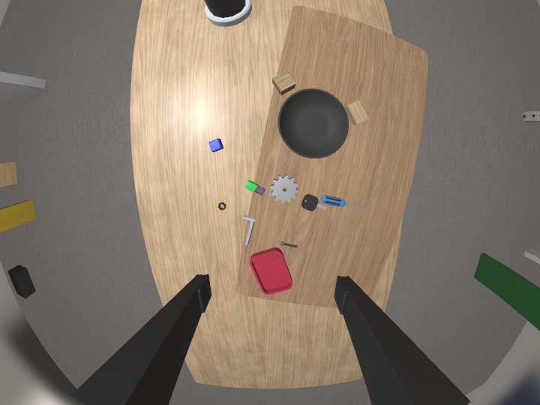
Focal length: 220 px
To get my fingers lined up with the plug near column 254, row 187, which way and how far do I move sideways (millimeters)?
33 mm left
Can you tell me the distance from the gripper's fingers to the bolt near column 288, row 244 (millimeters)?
Approx. 278 mm
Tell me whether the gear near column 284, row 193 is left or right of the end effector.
Right
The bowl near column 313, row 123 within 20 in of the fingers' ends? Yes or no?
Yes
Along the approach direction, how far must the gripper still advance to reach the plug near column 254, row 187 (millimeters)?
Approx. 256 mm
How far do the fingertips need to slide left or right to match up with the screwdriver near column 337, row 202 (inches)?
4.4 in right
